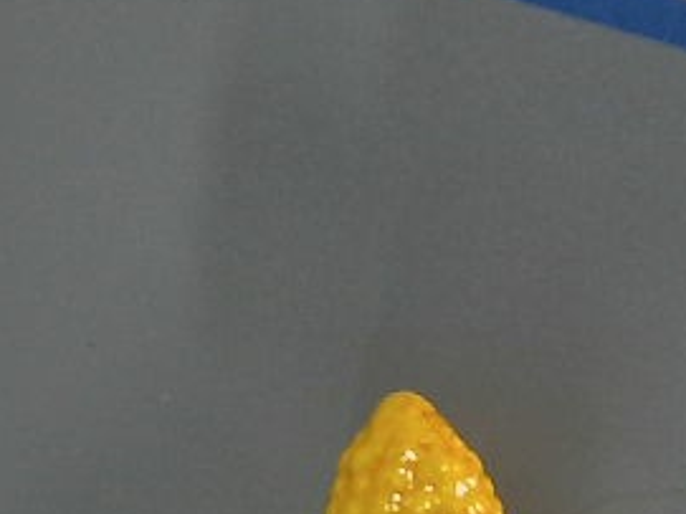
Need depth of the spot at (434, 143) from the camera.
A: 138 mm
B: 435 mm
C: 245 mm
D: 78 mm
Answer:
C
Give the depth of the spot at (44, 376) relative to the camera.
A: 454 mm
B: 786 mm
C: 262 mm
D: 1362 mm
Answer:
C
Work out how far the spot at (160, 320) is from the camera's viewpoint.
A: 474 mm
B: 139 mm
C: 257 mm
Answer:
C
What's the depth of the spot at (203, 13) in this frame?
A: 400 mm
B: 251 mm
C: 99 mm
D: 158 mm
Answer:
B
